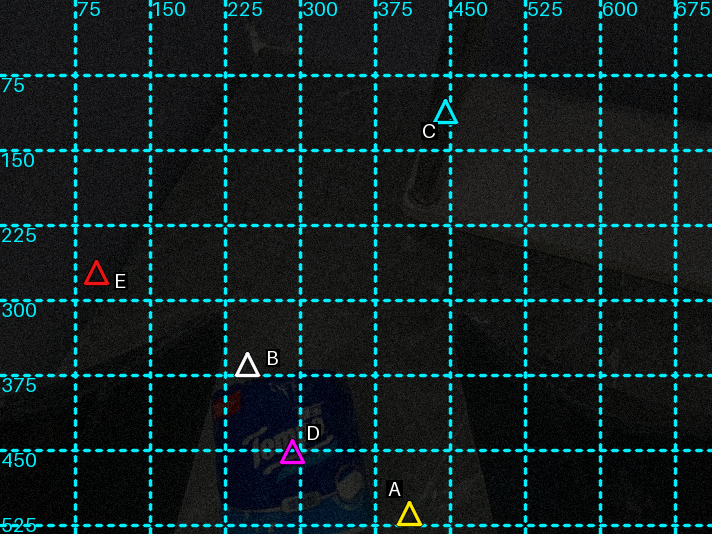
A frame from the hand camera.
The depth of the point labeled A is 36 cm.
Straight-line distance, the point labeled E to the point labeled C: 38 cm.
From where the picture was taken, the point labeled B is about 41 cm away.
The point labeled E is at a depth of 45 cm.
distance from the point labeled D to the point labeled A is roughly 14 cm
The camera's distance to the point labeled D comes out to 28 cm.
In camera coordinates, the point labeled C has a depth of 31 cm.
